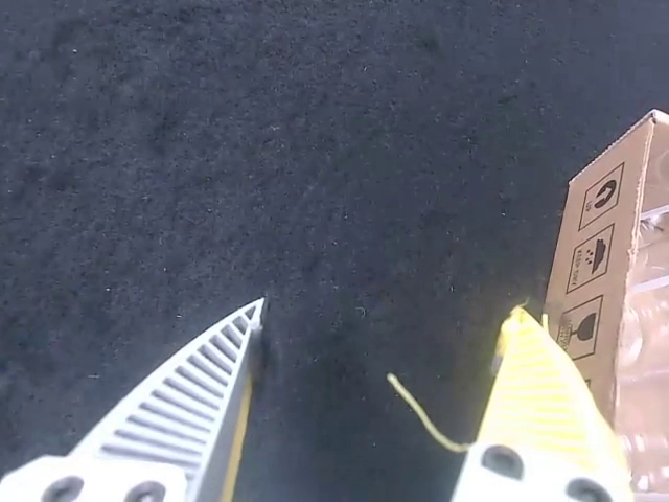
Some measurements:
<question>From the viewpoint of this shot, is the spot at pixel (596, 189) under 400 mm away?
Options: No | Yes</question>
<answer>Yes</answer>
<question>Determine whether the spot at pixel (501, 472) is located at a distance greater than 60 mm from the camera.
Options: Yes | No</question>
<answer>Yes</answer>
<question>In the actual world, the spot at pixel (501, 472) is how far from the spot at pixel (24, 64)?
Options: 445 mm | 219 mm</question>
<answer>219 mm</answer>
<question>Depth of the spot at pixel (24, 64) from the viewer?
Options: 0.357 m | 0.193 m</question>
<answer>0.193 m</answer>
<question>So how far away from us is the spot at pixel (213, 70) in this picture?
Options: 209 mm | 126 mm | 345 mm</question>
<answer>209 mm</answer>
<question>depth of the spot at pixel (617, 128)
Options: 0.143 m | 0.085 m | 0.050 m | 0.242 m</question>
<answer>0.242 m</answer>
